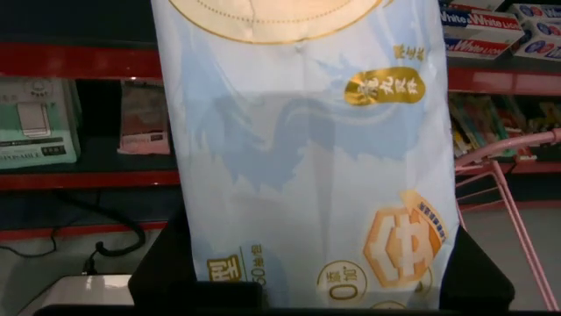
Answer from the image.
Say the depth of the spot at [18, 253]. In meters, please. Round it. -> about 1.01 meters
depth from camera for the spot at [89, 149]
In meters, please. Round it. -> about 0.70 meters
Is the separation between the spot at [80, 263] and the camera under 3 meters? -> yes
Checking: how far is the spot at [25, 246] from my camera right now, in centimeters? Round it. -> about 101 centimeters
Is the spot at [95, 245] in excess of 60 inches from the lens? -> no
